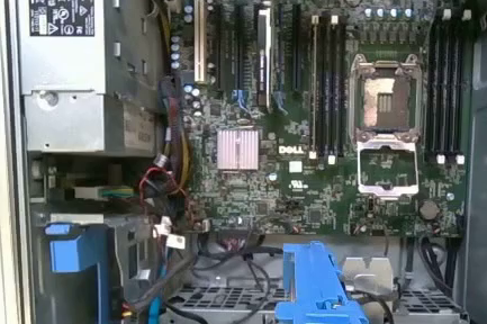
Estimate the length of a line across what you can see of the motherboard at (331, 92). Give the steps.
True size ≈ 30.7 cm
Opposite edges: (183, 92), (468, 92)
Size in the image = 468 − 183 = 285 px
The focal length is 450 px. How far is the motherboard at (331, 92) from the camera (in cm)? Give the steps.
Distance = focal length × true size / size in the image = 450 × 30.7 / 285 = 48.5 cm
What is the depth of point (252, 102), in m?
0.484
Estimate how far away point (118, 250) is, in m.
0.367
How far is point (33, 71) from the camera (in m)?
0.341
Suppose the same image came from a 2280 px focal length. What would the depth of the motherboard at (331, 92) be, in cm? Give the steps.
Distance = focal length × true size / size in the image = 2280 × 30.7 / 285 = 245.6 cm
